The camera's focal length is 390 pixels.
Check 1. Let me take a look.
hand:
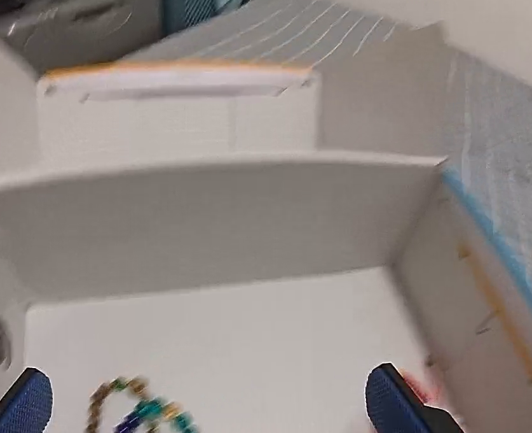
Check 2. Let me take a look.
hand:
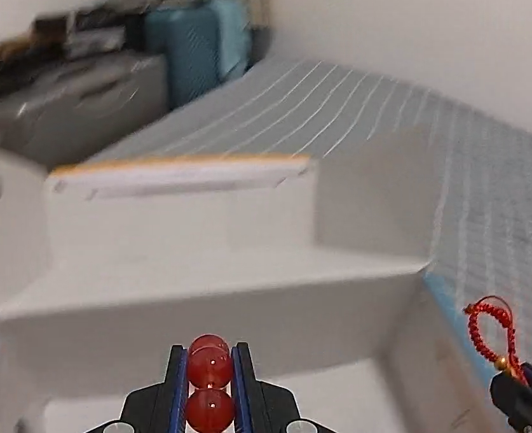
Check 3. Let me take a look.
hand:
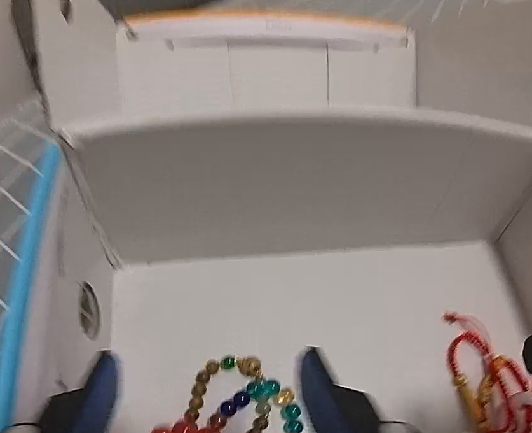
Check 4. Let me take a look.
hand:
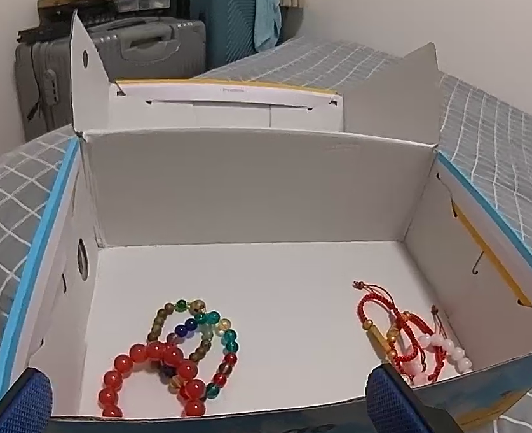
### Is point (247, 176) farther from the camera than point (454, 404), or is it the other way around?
point (247, 176)

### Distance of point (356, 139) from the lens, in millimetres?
343

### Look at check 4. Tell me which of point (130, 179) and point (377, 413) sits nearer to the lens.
point (377, 413)

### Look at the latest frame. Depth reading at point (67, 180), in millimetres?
236

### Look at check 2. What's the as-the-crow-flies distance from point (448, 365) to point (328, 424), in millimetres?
114

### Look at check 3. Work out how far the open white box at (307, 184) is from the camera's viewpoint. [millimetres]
236

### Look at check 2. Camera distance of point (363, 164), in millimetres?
406

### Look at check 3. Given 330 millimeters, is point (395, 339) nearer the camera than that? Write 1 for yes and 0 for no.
1

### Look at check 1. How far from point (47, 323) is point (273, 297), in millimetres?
179

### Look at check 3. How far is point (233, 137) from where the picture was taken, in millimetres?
202

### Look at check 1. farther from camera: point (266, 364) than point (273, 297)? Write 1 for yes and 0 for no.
0

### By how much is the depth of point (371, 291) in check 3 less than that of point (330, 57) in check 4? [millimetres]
885

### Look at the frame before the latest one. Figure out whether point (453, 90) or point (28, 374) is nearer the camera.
point (28, 374)

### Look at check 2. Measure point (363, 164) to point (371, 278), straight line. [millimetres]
157

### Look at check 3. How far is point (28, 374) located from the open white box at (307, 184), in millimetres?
181

